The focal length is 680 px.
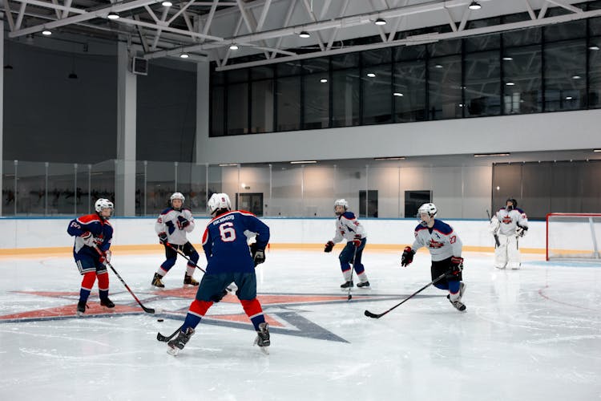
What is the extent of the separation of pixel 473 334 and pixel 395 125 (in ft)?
45.2

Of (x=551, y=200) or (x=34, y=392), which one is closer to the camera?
(x=34, y=392)

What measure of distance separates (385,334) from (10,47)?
19.4 meters

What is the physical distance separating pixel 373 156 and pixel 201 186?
5153mm

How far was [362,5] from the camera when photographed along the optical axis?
17.9m

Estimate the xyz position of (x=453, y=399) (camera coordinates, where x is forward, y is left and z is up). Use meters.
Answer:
(3.60, -0.82, -1.06)

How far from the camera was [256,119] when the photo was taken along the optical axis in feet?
71.2

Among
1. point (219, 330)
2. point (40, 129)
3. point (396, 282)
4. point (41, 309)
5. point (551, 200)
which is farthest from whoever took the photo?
point (40, 129)

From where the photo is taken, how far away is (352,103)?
19953mm

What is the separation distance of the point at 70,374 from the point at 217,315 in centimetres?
234

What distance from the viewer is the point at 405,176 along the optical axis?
57.0ft

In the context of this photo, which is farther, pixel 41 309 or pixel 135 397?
pixel 41 309

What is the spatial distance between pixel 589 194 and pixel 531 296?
9.83 m

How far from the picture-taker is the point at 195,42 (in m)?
18.1

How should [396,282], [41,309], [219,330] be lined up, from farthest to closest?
[396,282]
[41,309]
[219,330]

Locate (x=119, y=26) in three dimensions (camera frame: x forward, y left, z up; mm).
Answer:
(18750, 5009, 4832)

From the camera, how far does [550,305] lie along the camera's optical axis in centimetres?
729

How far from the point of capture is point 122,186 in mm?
15875

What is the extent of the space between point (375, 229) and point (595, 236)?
5.03 m

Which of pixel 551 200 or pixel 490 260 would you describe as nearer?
pixel 490 260

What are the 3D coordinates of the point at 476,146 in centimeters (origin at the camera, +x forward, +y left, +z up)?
(1764, -459, 141)

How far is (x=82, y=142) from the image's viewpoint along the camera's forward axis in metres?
22.5

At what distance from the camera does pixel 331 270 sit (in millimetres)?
11109
